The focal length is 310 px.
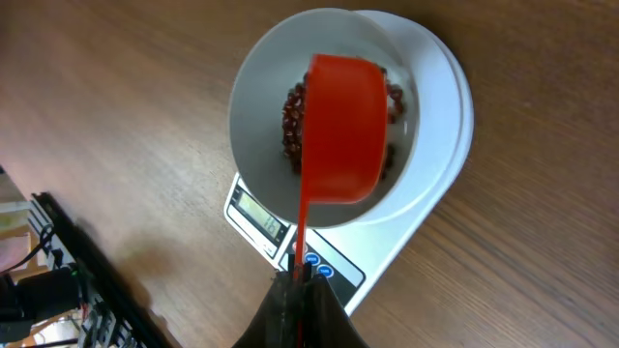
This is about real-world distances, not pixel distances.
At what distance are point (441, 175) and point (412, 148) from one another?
2.15 inches

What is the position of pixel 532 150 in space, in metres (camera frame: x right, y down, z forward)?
(0.141, -0.015, 0.194)

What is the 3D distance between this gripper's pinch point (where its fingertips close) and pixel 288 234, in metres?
0.176

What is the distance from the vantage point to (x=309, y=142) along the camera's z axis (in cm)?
9.8

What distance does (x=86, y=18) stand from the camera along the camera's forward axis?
0.443 metres

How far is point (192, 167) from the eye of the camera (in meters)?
0.352

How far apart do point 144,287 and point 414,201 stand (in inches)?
15.28

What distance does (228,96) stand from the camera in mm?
317

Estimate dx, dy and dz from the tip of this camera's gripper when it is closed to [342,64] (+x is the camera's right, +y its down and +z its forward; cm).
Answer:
(1.2, -7.2, 1.1)

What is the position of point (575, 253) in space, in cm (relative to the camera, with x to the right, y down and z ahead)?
(16.2, 4.8, 18.7)

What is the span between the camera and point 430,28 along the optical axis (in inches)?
8.59

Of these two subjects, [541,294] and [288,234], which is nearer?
[541,294]

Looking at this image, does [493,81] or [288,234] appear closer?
[493,81]

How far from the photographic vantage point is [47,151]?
1.760ft

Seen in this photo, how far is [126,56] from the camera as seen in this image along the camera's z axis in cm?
40.2

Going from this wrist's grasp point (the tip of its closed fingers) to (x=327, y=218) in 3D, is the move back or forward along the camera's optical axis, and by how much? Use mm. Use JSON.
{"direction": "forward", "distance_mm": 83}

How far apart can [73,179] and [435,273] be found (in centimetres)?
54.6

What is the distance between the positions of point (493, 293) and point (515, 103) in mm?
126

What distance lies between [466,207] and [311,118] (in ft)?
0.541

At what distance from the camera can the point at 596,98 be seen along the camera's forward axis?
6.99 inches

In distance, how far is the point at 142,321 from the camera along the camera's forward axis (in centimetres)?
42.3

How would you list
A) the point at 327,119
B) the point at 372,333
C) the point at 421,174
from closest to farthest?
the point at 327,119 < the point at 421,174 < the point at 372,333

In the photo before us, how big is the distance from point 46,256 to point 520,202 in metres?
0.642

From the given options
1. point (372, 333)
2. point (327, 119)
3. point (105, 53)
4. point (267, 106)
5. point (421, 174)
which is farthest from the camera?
point (105, 53)

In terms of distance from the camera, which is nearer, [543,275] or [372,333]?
[543,275]

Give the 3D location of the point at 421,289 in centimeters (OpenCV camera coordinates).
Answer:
(8.6, 8.7, 23.5)

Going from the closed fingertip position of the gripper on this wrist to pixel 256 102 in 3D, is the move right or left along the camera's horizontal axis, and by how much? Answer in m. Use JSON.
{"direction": "left", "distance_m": 0.033}
